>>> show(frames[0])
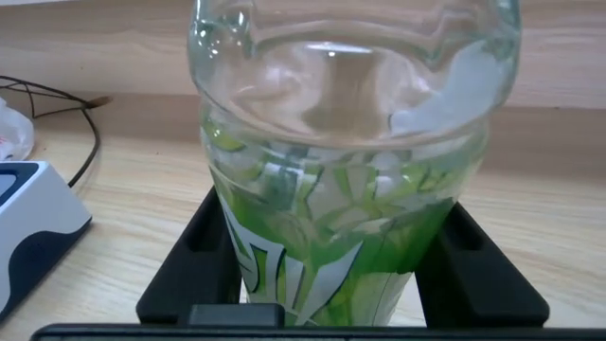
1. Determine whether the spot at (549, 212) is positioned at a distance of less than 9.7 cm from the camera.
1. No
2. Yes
1. No
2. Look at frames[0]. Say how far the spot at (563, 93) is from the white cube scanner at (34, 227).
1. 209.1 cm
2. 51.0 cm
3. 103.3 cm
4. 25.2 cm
2. 51.0 cm
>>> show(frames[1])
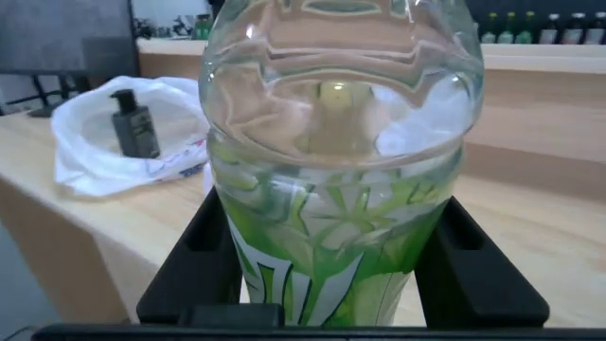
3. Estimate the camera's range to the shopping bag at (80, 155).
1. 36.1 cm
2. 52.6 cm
2. 52.6 cm
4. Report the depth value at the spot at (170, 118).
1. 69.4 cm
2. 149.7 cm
1. 69.4 cm
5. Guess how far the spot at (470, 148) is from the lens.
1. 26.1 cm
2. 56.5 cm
2. 56.5 cm
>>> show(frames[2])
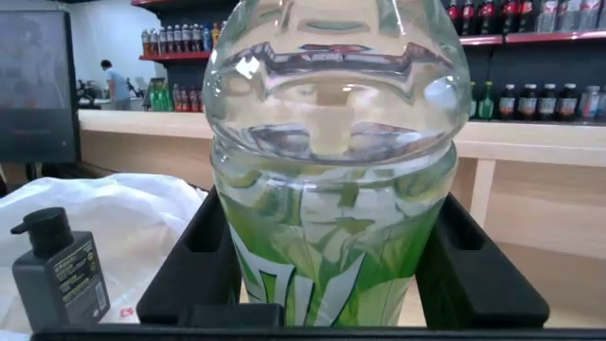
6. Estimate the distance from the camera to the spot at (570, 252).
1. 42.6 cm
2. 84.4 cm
1. 42.6 cm
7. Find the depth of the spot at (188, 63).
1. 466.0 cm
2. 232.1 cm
2. 232.1 cm
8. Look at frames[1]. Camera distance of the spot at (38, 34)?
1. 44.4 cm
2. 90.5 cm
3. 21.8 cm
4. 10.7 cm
2. 90.5 cm
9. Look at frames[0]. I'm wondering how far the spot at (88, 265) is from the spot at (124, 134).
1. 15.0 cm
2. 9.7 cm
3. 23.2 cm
3. 23.2 cm
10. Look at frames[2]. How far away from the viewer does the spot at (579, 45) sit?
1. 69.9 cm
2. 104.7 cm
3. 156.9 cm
3. 156.9 cm
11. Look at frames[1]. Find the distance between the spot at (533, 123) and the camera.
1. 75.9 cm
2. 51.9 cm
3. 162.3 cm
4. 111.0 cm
2. 51.9 cm
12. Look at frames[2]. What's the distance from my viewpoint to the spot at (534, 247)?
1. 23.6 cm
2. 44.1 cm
2. 44.1 cm
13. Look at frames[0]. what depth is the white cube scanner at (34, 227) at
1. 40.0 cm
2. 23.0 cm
2. 23.0 cm
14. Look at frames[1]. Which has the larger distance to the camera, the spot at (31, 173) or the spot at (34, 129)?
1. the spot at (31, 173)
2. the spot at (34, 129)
2. the spot at (34, 129)
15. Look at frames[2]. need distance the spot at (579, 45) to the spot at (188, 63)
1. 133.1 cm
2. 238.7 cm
2. 238.7 cm
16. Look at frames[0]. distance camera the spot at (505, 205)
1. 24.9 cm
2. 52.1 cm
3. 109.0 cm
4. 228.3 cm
1. 24.9 cm
